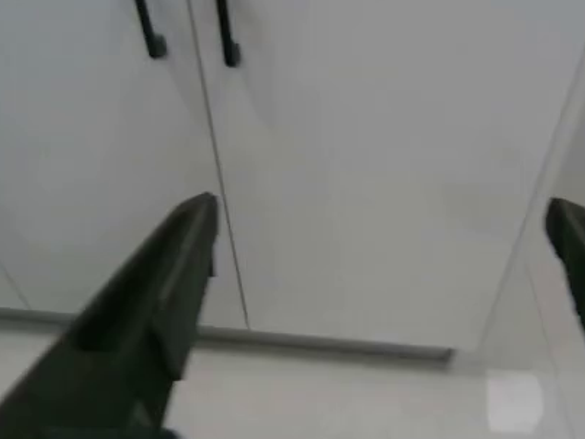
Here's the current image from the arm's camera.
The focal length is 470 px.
Q1. What's the distance from my viewpoint to pixel (300,141)?
A1. 57.8 cm

Q2. How much distance separates the camera from the double doors seen at (186,15)?
A2. 49.9 cm

Q3. Of the two, pixel (365,160) and pixel (307,233), which one is farther back?
A3. pixel (307,233)

Q4. Distance between the double doors seen at (186,15) and pixel (300,141) please
A4. 18.2 cm

Q5. For this image, is pixel (482,41) less than 36 cm away from the camera? (yes/no)
A5. no

Q6. How much distance separates the camera from pixel (288,83)?
A6. 52.9 cm

Q7. Tell me: pixel (336,86) or pixel (299,290), which is nearer the camera?
A7. pixel (336,86)

Q8. How far does pixel (336,86) sit from pixel (288,83)?
A8. 5.3 cm

